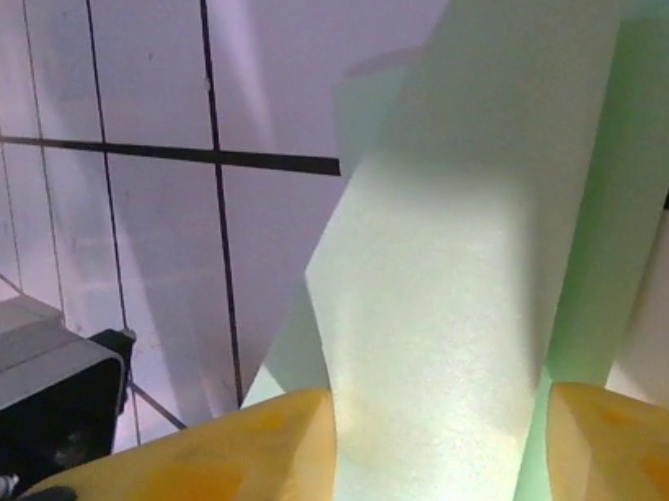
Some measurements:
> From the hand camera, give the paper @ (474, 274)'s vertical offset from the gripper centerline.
Approximately 2.3cm up.
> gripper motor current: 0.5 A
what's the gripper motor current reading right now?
the gripper motor current is 0.5 A.
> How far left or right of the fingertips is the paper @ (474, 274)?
It comes to 0.5cm right.
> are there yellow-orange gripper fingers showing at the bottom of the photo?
yes, two of them poke in along the bottom edge.
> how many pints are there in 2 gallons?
there are 16 pints in 2 gallons.
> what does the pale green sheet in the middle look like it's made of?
paper or thin card
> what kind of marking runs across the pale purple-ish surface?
it has dark straight lines crossing it like a grid.
